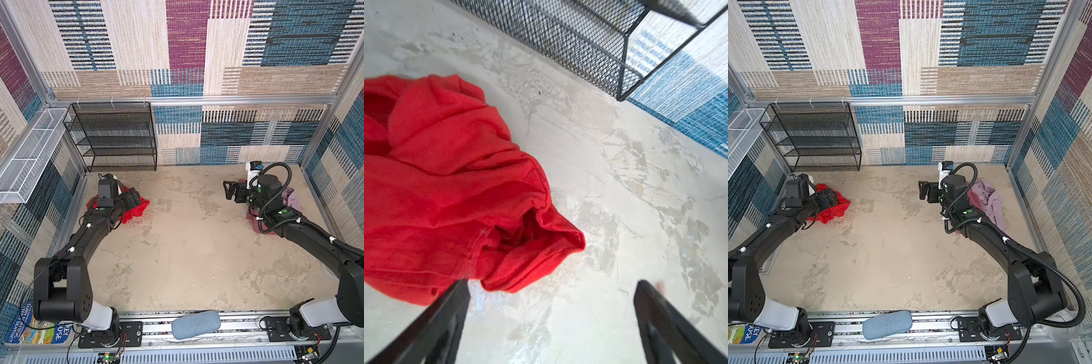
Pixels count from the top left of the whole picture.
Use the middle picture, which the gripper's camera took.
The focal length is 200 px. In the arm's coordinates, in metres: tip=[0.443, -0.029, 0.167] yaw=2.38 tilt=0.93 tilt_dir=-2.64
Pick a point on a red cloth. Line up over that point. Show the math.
Red cloth: pixel (412, 189)
Where the gripper would land: (511, 284)
Error right in the image: about -0.079 m
Error up in the image: about 0.061 m
Image right, in the arm's axes = (cos(yaw), sin(yaw)) = (cos(2.38), sin(2.38)) = (-0.724, 0.690)
Image up, in the arm's axes = (-sin(yaw), cos(yaw)) = (-0.690, -0.724)
Move = error right * image right + error up * image up = -0.079 * (-0.724, 0.690) + 0.061 * (-0.690, -0.724) = (0.015, -0.099) m
New position = tip + move = (0.443, -0.029) + (0.015, -0.099) = (0.458, -0.128) m
Distance to move = sqrt(0.015^2 + (-0.099)^2) = 0.100 m
Already lined up (within 0.02 m)? 0.100 >= 0.02, so no
